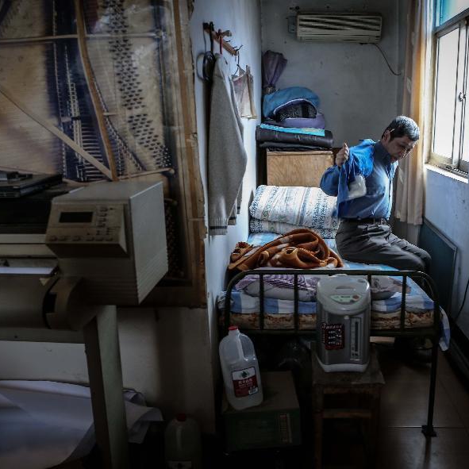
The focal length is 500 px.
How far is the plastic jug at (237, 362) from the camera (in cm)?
224.2
